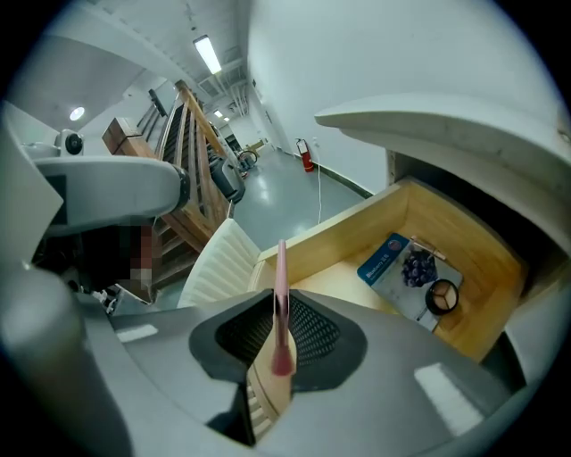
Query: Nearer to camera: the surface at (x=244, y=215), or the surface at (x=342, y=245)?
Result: surface at (x=342, y=245)
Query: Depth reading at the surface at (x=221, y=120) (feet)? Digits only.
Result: 11.1
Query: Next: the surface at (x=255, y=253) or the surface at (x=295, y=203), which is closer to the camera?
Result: surface at (x=255, y=253)
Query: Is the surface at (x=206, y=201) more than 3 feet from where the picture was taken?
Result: Yes.
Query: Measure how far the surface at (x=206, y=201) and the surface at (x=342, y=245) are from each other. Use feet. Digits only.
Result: 4.6
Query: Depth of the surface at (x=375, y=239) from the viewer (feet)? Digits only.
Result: 0.7
